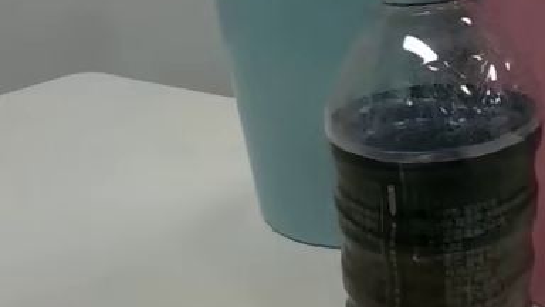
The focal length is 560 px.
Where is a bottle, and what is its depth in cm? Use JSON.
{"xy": [433, 144], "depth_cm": 14.9}
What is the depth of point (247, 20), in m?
0.290
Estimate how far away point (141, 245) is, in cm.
36.3
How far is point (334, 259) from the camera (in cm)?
32.5
